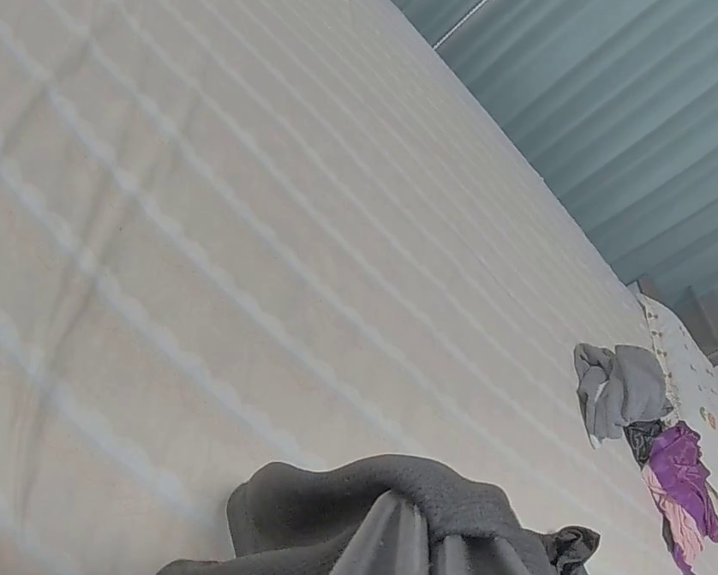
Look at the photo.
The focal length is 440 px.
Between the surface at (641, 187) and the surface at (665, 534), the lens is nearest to the surface at (665, 534).
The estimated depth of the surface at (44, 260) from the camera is 27 cm.
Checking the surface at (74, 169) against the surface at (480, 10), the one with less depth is the surface at (74, 169).
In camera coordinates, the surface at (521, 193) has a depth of 108 cm.
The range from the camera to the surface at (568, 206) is 167 cm.
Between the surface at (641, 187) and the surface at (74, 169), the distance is 182 cm.
